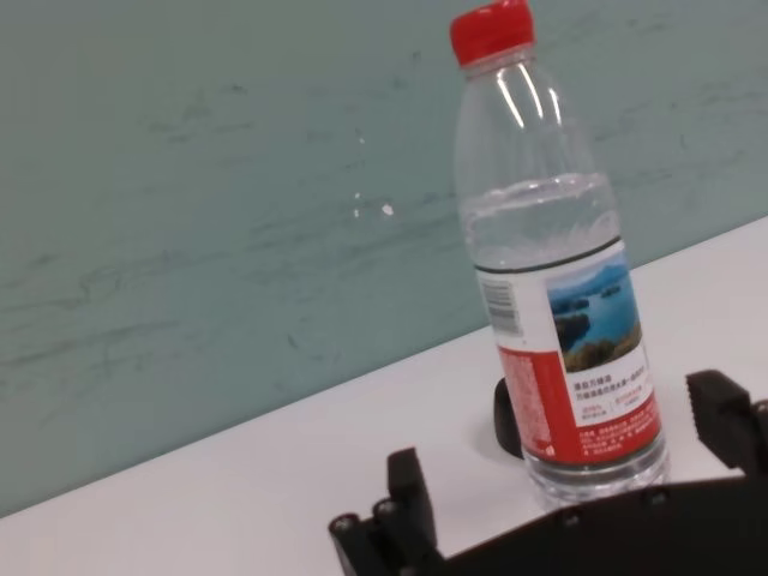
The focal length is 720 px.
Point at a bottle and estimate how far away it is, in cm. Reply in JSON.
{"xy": [555, 265], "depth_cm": 28.2}
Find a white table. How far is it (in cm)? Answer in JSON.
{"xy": [277, 481], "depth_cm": 45.0}
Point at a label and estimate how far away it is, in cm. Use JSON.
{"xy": [575, 366], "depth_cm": 29.2}
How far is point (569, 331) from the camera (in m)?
0.29
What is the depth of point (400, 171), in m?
0.58
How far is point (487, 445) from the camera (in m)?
0.42
